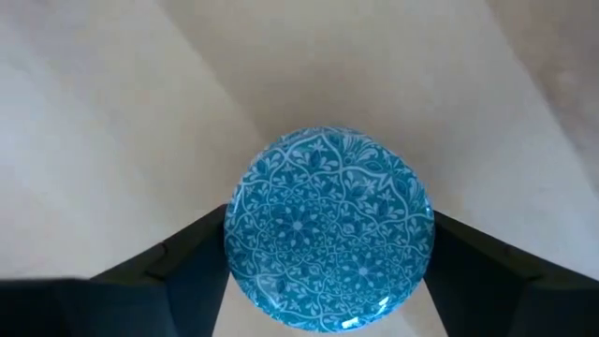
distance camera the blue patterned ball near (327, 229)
8.5 cm

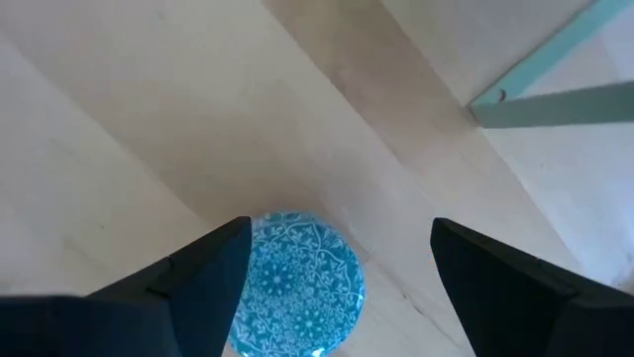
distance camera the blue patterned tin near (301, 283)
11.5 cm

